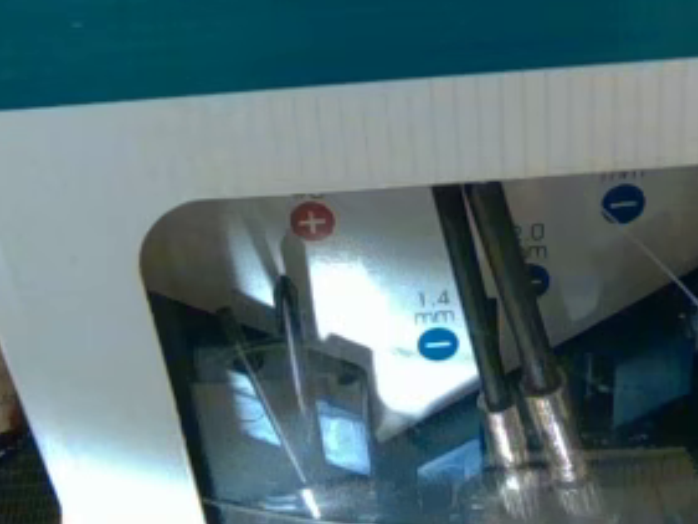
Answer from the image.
Operator: depth from camera for the surface at (637, 185)
Tell me briefly.
Robot: 69 mm from the camera.
Operator: Am I right that the surface at (570, 393) is closer to the camera than the surface at (676, 152), or not?
Robot: No
Operator: Estimate how far from the lens the surface at (619, 259) is. Tell me briefly.
Robot: 72 mm from the camera.
Operator: In this picture, how far from the camera is the surface at (85, 438)? Tell me briefly.
Robot: 71 mm, roughly.
Operator: Estimate the camera's range to the surface at (594, 3). Answer in a sentence.
Robot: That's 50 mm.
Operator: How far off is the surface at (525, 301) from whoever took this picture? Answer in a sentence.
Robot: It's about 71 mm away.
Operator: What is the distance between the surface at (594, 3) and the surface at (637, 185), measured point to point? Tell me briefly.
Robot: Best guess: 24 mm.
